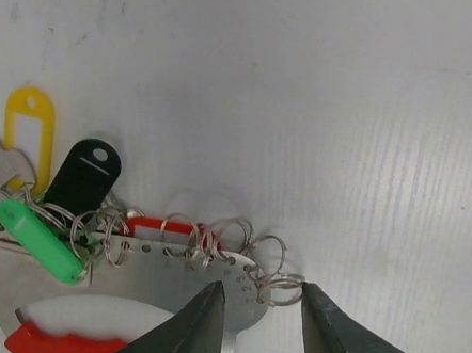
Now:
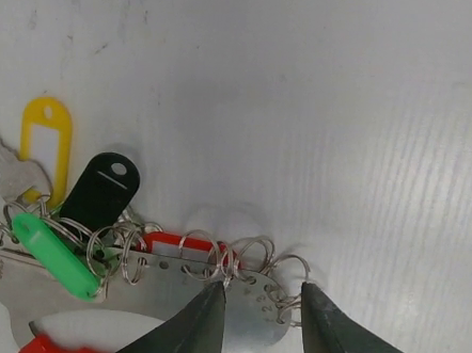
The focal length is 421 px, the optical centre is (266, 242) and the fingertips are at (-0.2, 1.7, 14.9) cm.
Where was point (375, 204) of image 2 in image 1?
[347, 185]
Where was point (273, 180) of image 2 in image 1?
[250, 164]
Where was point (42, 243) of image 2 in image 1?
[27, 230]
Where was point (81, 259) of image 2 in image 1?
[66, 244]
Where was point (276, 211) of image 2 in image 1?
[253, 194]
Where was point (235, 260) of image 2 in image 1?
[213, 241]
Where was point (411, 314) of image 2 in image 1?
[385, 290]
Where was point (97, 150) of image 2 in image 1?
[79, 137]
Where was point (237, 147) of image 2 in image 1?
[214, 133]
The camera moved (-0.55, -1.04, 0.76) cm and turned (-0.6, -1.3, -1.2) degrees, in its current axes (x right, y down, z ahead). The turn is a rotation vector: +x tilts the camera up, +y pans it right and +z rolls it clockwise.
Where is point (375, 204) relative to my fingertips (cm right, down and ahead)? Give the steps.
Match in image 1: (347, 185)
Lens distortion: small
Corrected for the turn = (347, 185) rotated by (0.6, 1.3, 1.2) degrees = (358, 182)
Disparity in y = 182 - 204 = -22 px
Pixels from centre = 182 - 242 = -60 px
Depth = (focal length * move down - pixels from centre * move ahead) / disparity = (421 * (-1.04) - (-60) * 0.76) / (-22) = (-437.84 - (-45.6)) / (-22) = -392.24 / (-22) = 17.8 cm
Right of the camera = (x - centre x) * depth / focal length = (375 - 266) * 17.8 / 421 = 4.6 cm
Down from the camera = (y - centre y) * depth / focal length = (204 - 242) * 17.8 / 421 = -1.6 cm
Offset = (right, down, depth) - fingertips = (4.6, -1.6, 17.8) - (-0.2, 1.7, 14.9) = (4.8, -3.3, 2.9) cm
Between the fingers? no
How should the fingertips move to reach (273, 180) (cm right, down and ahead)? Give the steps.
Match in image 1: (250, 164)
Lens distortion: small
Corrected for the turn = (250, 164) rotated by (0.6, 1.3, 1.2) degrees = (261, 159)
Disparity in y = 159 - 180 = -21 px
Pixels from centre = 159 - 242 = -83 px
Depth = (focal length * move down - pixels from centre * move ahead) / disparity = (421 * (-1.04) - (-83) * 0.76) / (-21) = (-437.84 - (-63.08)) / (-21) = -374.76 / (-21) = 17.8 cm
Right of the camera = (x - centre x) * depth / focal length = (273 - 266) * 17.8 / 421 = 0.3 cm
Down from the camera = (y - centre y) * depth / focal length = (180 - 242) * 17.8 / 421 = -2.6 cm
Offset = (right, down, depth) - fingertips = (0.3, -2.6, 17.8) - (-0.2, 1.7, 14.9) = (0.5, -4.3, 2.9) cm
Between the fingers? no
